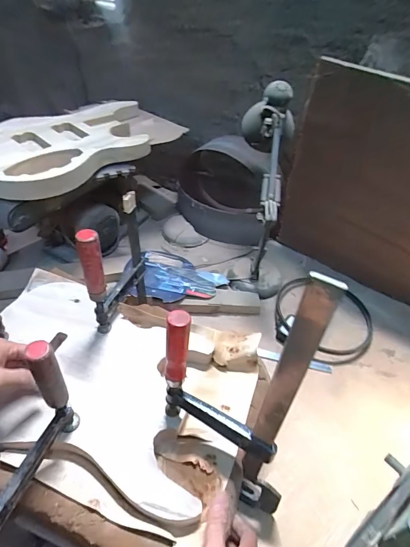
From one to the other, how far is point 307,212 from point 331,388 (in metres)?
0.479

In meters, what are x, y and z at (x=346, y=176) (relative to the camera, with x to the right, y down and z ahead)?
(0.333, -0.228, 0.816)

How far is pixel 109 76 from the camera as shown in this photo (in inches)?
45.77

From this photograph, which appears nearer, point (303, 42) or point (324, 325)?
point (324, 325)

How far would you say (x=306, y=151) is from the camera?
0.843 meters

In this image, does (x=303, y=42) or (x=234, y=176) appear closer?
(x=303, y=42)

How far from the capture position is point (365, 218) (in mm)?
832

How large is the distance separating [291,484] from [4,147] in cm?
85.7

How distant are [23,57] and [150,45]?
59.8 centimetres

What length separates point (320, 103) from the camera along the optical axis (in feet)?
2.334

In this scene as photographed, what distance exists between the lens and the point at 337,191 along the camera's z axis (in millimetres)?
858

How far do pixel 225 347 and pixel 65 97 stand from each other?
49.21 inches

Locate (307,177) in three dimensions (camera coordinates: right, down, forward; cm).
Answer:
(26.5, -24.8, 89.4)

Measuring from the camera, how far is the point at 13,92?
1.418 m

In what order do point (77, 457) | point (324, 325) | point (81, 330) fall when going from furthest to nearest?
1. point (81, 330)
2. point (77, 457)
3. point (324, 325)

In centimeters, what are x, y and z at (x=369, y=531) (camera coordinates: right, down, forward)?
(17.3, 27.1, 36.5)

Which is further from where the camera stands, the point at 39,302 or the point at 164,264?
the point at 164,264

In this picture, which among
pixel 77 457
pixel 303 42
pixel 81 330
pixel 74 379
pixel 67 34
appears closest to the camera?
pixel 77 457

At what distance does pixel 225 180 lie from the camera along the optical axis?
3.802ft

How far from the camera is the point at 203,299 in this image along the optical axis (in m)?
0.832

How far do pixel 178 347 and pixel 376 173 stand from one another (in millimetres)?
606

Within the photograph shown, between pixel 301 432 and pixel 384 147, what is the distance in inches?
22.92

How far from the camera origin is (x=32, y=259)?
3.104ft
